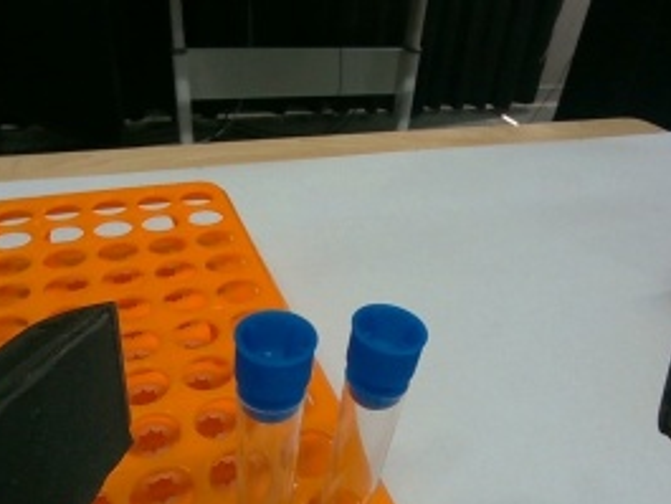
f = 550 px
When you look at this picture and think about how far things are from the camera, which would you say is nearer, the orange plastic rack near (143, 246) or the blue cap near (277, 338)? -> The blue cap.
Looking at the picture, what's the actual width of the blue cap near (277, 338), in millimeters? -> Approximately 14mm.
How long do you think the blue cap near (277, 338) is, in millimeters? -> Approximately 22mm.
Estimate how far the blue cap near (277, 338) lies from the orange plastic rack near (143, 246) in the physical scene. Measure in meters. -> Approximately 0.172m.
